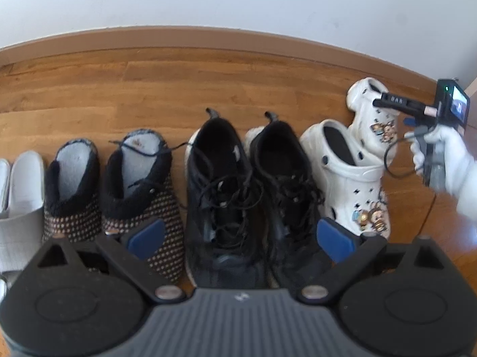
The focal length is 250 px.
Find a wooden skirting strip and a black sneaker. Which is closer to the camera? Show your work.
Wooden skirting strip: at (143, 35), depth ~ 48.1 cm
Black sneaker: at (223, 248), depth ~ 30.3 cm
Comparison: 30.3 < 48.1
Closer to the camera: black sneaker
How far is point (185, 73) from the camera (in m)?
0.49
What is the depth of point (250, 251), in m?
0.30
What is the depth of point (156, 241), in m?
0.11
